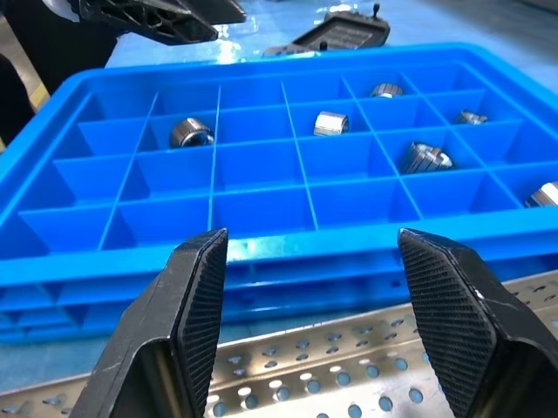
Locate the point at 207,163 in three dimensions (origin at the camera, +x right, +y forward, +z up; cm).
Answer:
(-4.5, 22.4, 3.2)

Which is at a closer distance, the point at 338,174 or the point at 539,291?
the point at 539,291

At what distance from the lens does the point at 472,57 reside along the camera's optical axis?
27.0 cm

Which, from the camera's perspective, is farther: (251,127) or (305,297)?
(251,127)

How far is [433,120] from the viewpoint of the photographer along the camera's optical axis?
0.794 feet

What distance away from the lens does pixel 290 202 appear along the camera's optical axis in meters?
0.195

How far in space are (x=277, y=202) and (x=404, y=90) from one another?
0.538 ft

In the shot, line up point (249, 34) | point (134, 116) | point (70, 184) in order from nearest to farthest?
point (70, 184) < point (134, 116) < point (249, 34)

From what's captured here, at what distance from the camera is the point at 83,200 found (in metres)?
0.229

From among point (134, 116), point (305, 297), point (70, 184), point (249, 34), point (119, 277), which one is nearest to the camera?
point (119, 277)

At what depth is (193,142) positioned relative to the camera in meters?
0.236

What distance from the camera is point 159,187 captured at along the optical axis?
0.232 metres

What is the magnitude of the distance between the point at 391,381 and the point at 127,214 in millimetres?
157

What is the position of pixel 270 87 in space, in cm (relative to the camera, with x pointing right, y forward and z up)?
(-0.4, 27.2, 9.9)

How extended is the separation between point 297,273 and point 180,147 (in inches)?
5.06

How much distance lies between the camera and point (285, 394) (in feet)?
0.493

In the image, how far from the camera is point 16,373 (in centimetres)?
16.1

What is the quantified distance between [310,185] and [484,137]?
0.417 feet

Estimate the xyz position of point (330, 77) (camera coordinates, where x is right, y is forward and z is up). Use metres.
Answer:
(0.044, 0.274, 0.108)

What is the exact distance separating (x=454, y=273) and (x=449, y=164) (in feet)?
0.512

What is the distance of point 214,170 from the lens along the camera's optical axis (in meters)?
0.208

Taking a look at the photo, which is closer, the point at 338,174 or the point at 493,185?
the point at 493,185

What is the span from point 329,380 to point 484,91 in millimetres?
234
